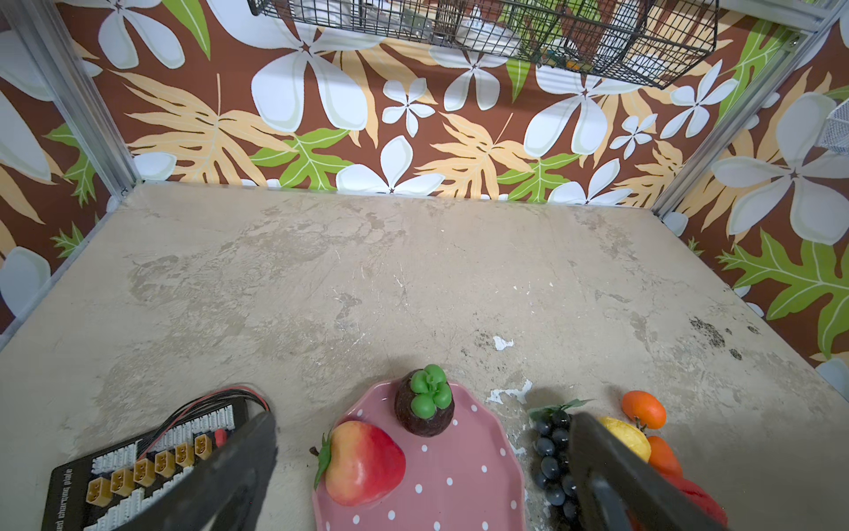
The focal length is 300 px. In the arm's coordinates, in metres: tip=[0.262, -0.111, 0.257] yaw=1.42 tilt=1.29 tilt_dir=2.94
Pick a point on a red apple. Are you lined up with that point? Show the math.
Red apple: at (363, 461)
Where the gripper would land, going straight down: below the image
Error right in the image ≈ -0.015 m
Error up in the image ≈ 0.039 m
Image right, in the arm's axes = (cos(yaw), sin(yaw)) = (cos(1.42), sin(1.42)) = (0.150, 0.989)
Image up, in the arm's axes = (-sin(yaw), cos(yaw)) = (-0.989, 0.150)
Move = error right · image right + error up · image up = -0.015 · (0.150, 0.989) + 0.039 · (-0.989, 0.150) = (-0.041, -0.009) m
New position = tip + move = (0.262, -0.111) + (-0.041, -0.009) = (0.221, -0.120) m
Length of the move = √((-0.041)² + (-0.009)²) = 0.042 m
Lined up (within 0.02 m)? 0.042 ≥ 0.02, so no
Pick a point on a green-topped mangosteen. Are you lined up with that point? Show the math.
Green-topped mangosteen: at (425, 404)
Where the gripper would land, going straight down: below the image
Error right in the image ≈ 0.036 m
Error up in the image ≈ 0.083 m
Image right, in the arm's axes = (cos(yaw), sin(yaw)) = (cos(1.42), sin(1.42)) = (0.150, 0.989)
Image up, in the arm's axes = (-sin(yaw), cos(yaw)) = (-0.989, 0.150)
Move = error right · image right + error up · image up = 0.036 · (0.150, 0.989) + 0.083 · (-0.989, 0.150) = (-0.077, 0.048) m
New position = tip + move = (0.262, -0.111) + (-0.077, 0.048) = (0.185, -0.063) m
Length of the move = √((-0.077)² + 0.048²) = 0.091 m
Lined up (within 0.02 m)? 0.091 ≥ 0.02, so no
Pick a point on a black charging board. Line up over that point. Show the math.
Black charging board: at (137, 474)
Where the gripper would land, going straight down: below the image
Error right in the image ≈ -0.197 m
Error up in the image ≈ 0.033 m
Image right, in the arm's axes = (cos(yaw), sin(yaw)) = (cos(1.42), sin(1.42)) = (0.150, 0.989)
Image up, in the arm's axes = (-sin(yaw), cos(yaw)) = (-0.989, 0.150)
Move = error right · image right + error up · image up = -0.197 · (0.150, 0.989) + 0.033 · (-0.989, 0.150) = (-0.062, -0.190) m
New position = tip + move = (0.262, -0.111) + (-0.062, -0.190) = (0.200, -0.301) m
Length of the move = √((-0.062)² + (-0.190)²) = 0.200 m
Lined up before the move (within 0.02 m)? 0.200 ≥ 0.02, so no
